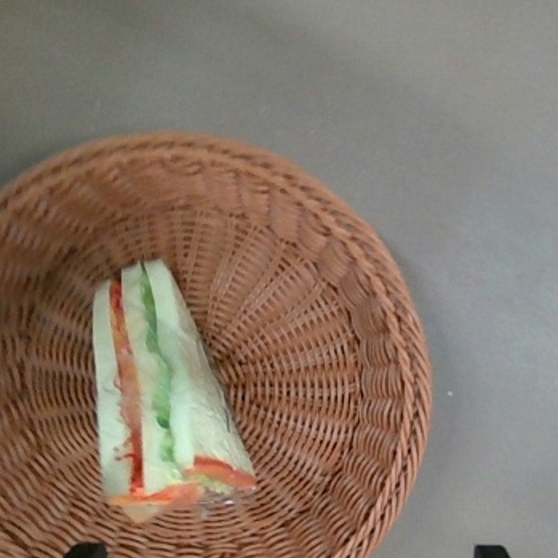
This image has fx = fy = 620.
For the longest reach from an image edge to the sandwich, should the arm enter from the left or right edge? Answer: Right
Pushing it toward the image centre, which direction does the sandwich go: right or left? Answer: Right
